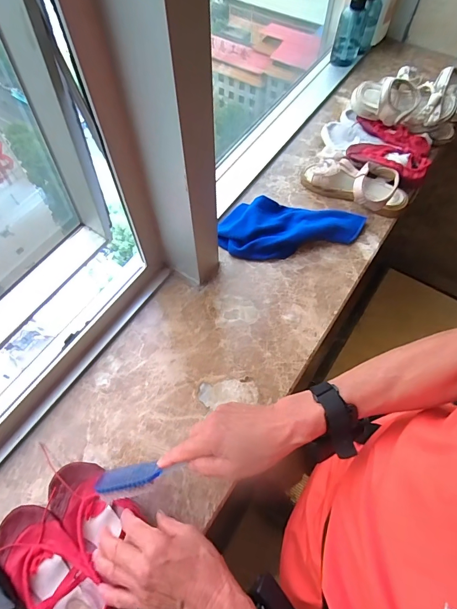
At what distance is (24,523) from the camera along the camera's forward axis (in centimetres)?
41.4

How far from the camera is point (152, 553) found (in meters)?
0.342

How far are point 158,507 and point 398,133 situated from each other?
2.605 ft

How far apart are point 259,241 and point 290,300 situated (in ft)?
0.388

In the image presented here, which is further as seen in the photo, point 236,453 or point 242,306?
point 242,306

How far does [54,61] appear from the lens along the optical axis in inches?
13.57

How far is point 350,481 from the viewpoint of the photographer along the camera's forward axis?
388 mm

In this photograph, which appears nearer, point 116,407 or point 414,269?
point 116,407

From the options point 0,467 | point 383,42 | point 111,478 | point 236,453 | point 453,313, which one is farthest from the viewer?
point 453,313

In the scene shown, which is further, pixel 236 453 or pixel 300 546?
pixel 300 546

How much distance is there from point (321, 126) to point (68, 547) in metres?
0.876

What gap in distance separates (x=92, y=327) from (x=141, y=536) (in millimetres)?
309

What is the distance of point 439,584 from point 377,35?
1.088 meters

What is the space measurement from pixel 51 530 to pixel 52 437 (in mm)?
118

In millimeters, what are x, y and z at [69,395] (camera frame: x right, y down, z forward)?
(-238, 137, 512)

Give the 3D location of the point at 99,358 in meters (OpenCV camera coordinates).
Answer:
(-0.203, 0.085, 0.543)

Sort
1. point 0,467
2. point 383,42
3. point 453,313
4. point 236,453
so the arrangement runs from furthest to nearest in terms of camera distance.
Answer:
point 453,313 → point 383,42 → point 0,467 → point 236,453

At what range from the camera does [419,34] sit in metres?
0.895

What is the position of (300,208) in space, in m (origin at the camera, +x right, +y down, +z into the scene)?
(0.134, -0.177, 0.676)

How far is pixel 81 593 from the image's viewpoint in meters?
0.391

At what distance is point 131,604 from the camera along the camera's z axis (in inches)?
13.61

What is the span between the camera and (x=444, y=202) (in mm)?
1300

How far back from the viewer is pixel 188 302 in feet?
1.951
